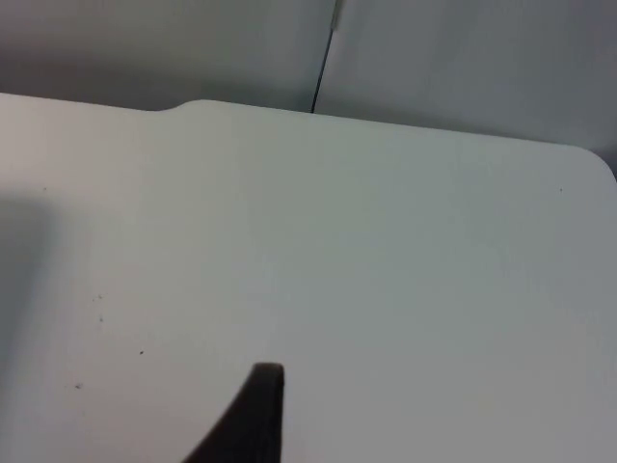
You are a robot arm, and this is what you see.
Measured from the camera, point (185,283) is 19.5 in away.
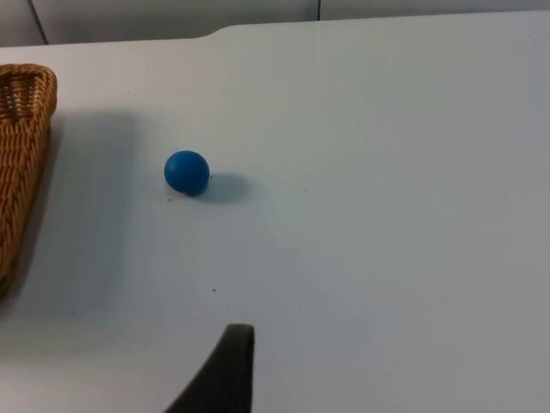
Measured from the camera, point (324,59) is 26.3 in away.
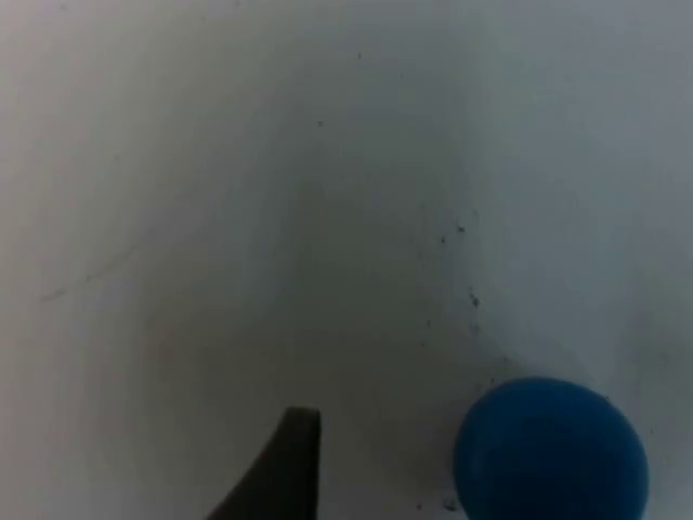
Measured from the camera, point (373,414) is 7.0 in away.
